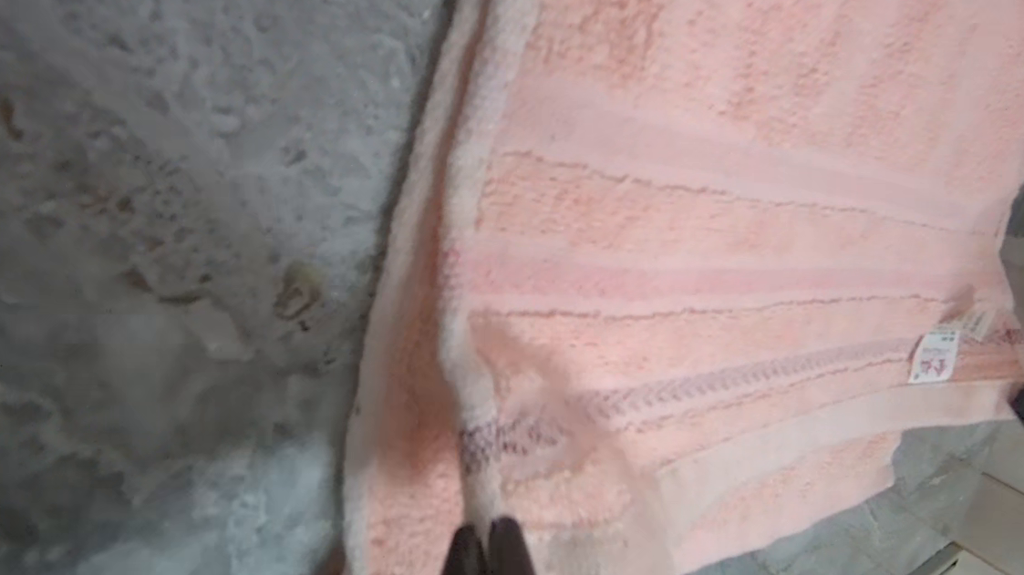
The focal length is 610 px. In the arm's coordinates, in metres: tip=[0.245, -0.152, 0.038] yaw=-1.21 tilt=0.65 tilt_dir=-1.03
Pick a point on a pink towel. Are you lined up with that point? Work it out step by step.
Pink towel: at (817, 21)
Spot straight below the gripper: (404, 466)
Gap right in the image ≈ 0.100 m
Gap up in the image ≈ 0.069 m
Image right, in the arm's axes = (cos(yaw), sin(yaw)) = (cos(-1.21), sin(-1.21)) = (0.353, -0.936)
Image up, in the arm's axes = (-sin(yaw), cos(yaw)) = (0.936, 0.353)
Move = gap right * image right + gap up * image up = 0.100 * (0.353, -0.936) + 0.069 * (0.936, 0.353) = (0.100, -0.069) m
New position = tip + move = (0.245, -0.152) + (0.100, -0.069) = (0.345, -0.221) m
Length of the move = sqrt(0.100^2 + (-0.069)^2) = 0.121 m
Lined up (within 0.02 m)? 0.121 >= 0.02, so no
